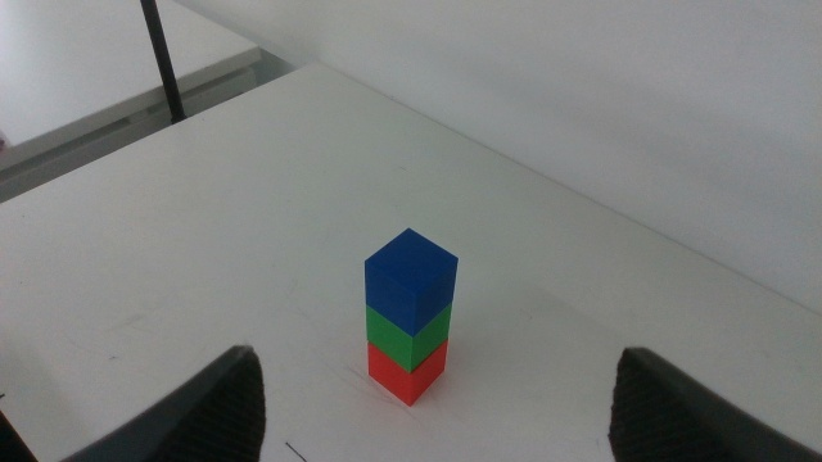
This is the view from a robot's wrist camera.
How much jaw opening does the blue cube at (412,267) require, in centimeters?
7

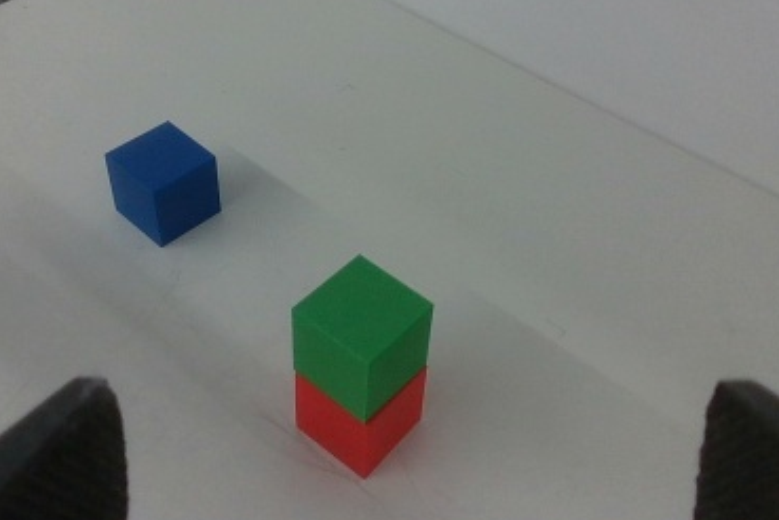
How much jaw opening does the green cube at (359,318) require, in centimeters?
7

